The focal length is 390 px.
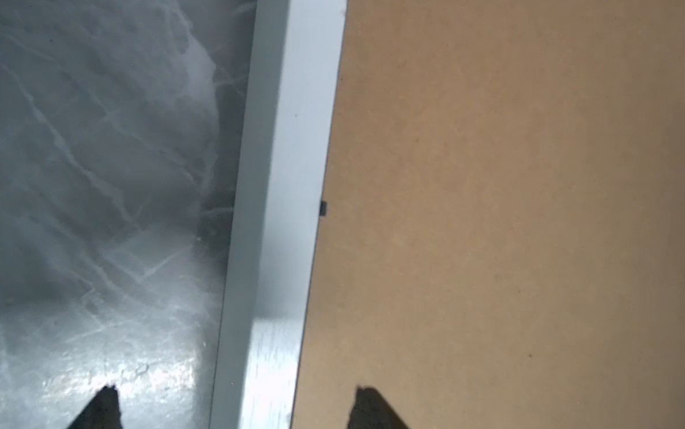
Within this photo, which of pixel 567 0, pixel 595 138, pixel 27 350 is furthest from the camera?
pixel 595 138

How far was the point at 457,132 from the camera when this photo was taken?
0.154 meters

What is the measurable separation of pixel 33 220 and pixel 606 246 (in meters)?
0.227

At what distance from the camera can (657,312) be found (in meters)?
0.233

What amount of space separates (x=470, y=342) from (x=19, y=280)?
0.166 metres

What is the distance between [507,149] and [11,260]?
6.83 inches

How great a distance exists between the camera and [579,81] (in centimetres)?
17.7

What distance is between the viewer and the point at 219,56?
0.115 meters

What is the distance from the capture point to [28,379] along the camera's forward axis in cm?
9.9

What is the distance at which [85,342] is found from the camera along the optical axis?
107 millimetres

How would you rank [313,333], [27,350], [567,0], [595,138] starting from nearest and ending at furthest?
1. [27,350]
2. [313,333]
3. [567,0]
4. [595,138]

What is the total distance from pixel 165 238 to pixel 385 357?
94 mm

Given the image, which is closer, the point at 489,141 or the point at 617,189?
the point at 489,141

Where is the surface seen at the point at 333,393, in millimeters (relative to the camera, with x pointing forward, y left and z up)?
(154, 5, -63)

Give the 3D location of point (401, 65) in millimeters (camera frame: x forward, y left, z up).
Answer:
(138, -18, 48)

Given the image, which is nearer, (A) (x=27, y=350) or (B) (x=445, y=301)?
(A) (x=27, y=350)

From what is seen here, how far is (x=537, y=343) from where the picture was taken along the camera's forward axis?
195 millimetres

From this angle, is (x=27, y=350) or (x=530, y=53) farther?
(x=530, y=53)

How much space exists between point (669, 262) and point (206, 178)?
223mm

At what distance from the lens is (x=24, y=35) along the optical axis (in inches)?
3.29

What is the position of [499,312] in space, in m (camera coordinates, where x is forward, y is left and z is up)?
(0.181, -0.060, -0.036)

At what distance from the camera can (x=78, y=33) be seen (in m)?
0.091

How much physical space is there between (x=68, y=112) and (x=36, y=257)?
4.1 cm
